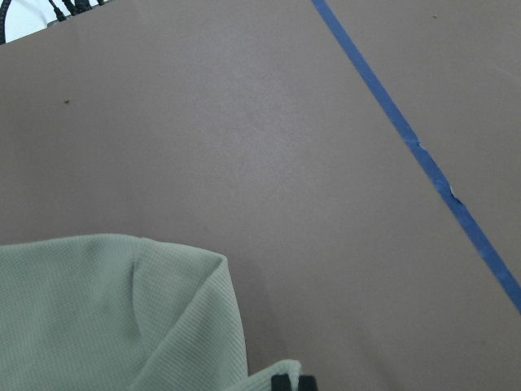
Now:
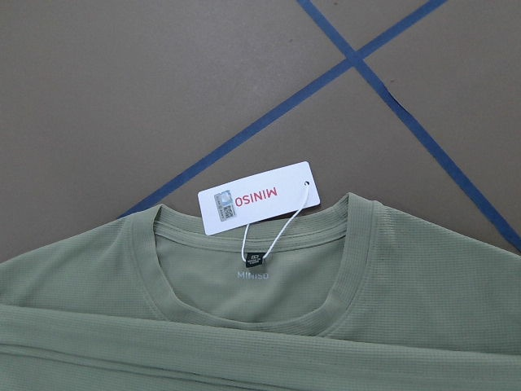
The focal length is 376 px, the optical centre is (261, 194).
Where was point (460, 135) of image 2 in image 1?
out of view
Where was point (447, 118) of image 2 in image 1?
out of view
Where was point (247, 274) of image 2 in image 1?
out of view
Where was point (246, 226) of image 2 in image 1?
out of view
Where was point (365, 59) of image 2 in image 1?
out of view
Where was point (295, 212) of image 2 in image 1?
out of view
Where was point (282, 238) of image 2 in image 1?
out of view
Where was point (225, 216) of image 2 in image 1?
out of view
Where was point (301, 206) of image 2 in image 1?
out of view
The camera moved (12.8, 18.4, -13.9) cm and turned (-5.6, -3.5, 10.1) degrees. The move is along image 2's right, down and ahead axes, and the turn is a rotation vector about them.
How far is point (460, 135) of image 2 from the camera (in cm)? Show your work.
Same point in image 1: out of view, so can't triangulate
Depth ≈ 30.7 cm
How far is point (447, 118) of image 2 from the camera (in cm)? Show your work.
Same point in image 1: out of view, so can't triangulate
Depth ≈ 31.2 cm
